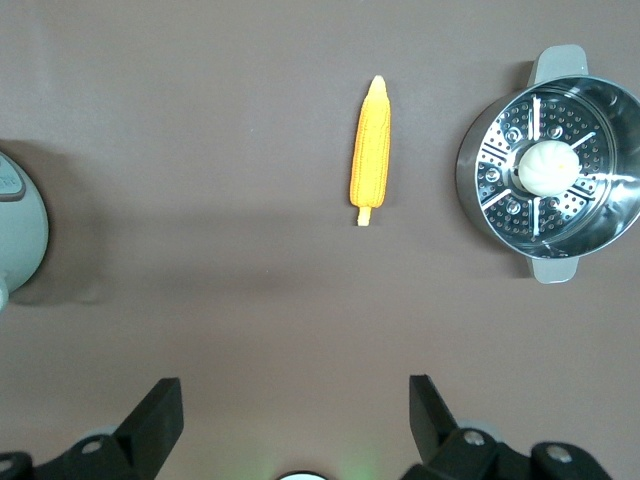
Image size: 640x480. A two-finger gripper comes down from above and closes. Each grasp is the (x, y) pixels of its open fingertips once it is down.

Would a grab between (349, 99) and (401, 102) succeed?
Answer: No

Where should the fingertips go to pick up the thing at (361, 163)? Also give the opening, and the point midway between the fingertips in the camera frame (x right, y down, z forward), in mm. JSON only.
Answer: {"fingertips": [[346, 151], [393, 155]], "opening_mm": 68, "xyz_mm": [69, -126, 555]}

